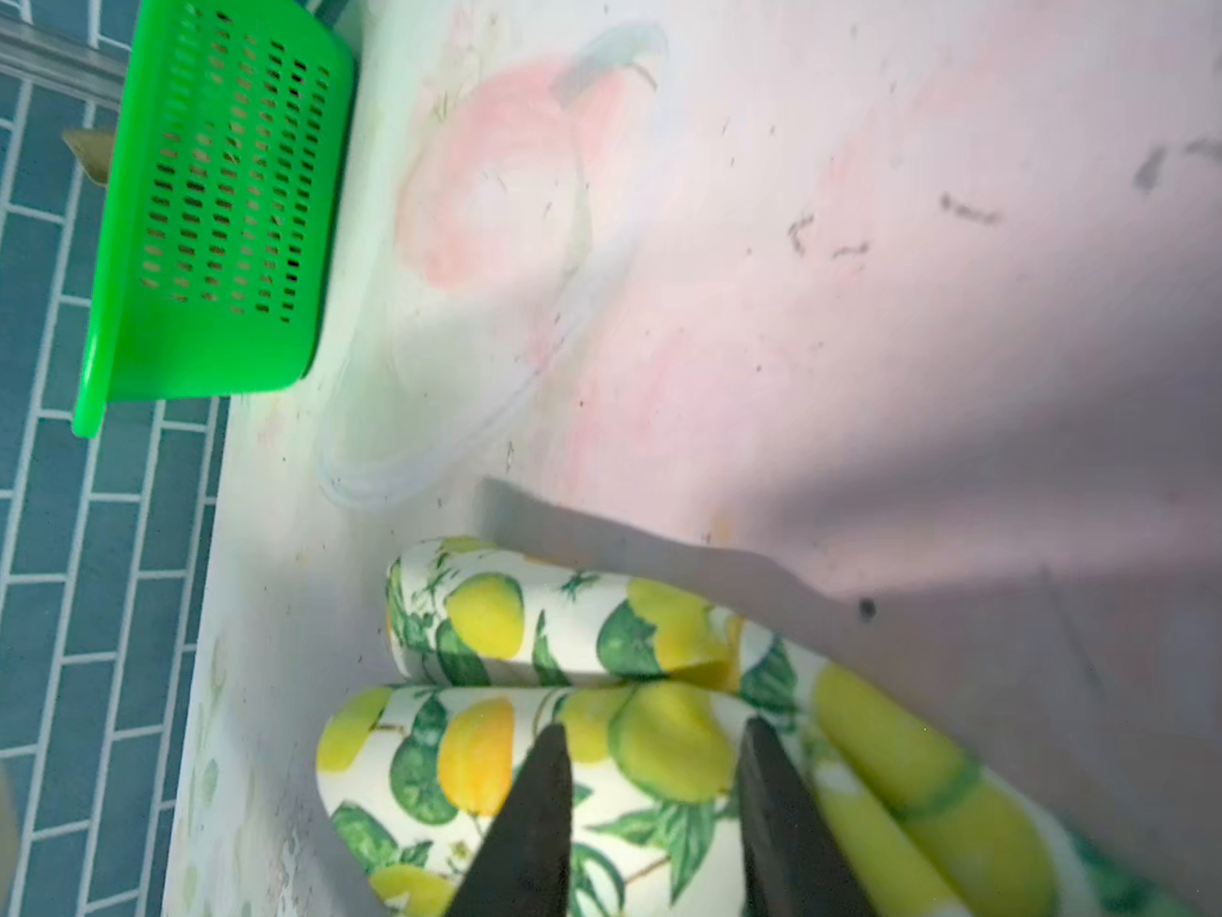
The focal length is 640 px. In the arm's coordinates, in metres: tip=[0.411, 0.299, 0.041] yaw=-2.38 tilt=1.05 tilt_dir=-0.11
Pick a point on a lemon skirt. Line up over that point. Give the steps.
Lemon skirt: pixel (529, 644)
Going straight down, the gripper lands at: (658, 738)
Offset right in the picture ~ -0.040 m
Offset up in the picture ~ 0.009 m
Picture right, in the arm's axes = (cos(yaw), sin(yaw)) = (cos(-2.38), sin(-2.38)) = (-0.724, -0.690)
Picture up, in the arm's axes = (-sin(yaw), cos(yaw)) = (0.690, -0.724)
Move = offset right * picture right + offset up * picture up = -0.040 * (-0.724, -0.690) + 0.009 * (0.690, -0.724) = (0.035, 0.021) m
New position = tip + move = (0.411, 0.299) + (0.035, 0.021) = (0.446, 0.320) m
Length of the move = sqrt(0.035**2 + 0.021**2) = 0.041 m
Already lined up (within 0.02 m)? 0.041 >= 0.02, so no
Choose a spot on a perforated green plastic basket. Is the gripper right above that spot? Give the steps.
Perforated green plastic basket: pixel (233, 119)
Going straight down, the gripper lands at: (658, 738)
Offset right in the picture ~ -0.266 m
Offset up in the picture ~ 0.224 m
Picture right, in the arm's axes = (cos(yaw), sin(yaw)) = (cos(-2.38), sin(-2.38)) = (-0.724, -0.690)
Picture up, in the arm's axes = (-sin(yaw), cos(yaw)) = (0.690, -0.724)
Move = offset right * picture right + offset up * picture up = -0.266 * (-0.724, -0.690) + 0.224 * (0.690, -0.724) = (0.347, 0.021) m
New position = tip + move = (0.411, 0.299) + (0.347, 0.021) = (0.758, 0.320) m
Length of the move = sqrt(0.347**2 + 0.021**2) = 0.348 m
Lined up (within 0.02 m)? 0.348 >= 0.02, so no
